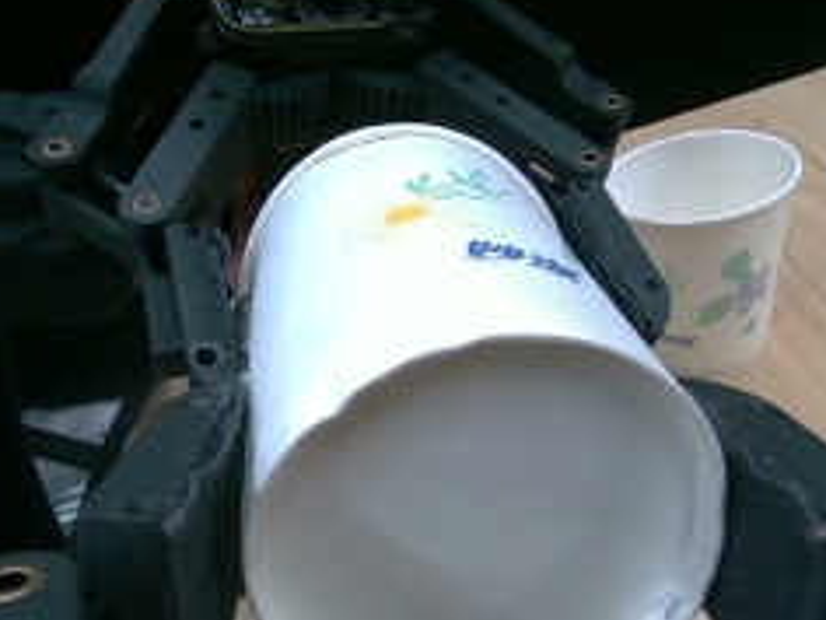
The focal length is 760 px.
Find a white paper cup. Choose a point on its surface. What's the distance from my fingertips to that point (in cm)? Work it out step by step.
Where the fingertips would meet: at (457, 440), depth ≈ 11.2 cm
White paper cup: at (484, 502), depth ≈ 7.9 cm
Forward = object depth - fingertip depth = 7.9 - 11.2 = -3.3 cm
Right of the fingertips ≈ 0.0 cm
Down from the fingertips ≈ 0.5 cm
Total distance = √(forward² + right² + down²) = √((-3.3)² + 0.0² + 0.5²) = 3.3 cm
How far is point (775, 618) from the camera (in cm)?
7.4
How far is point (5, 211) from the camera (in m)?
0.266
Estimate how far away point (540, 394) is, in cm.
7.5
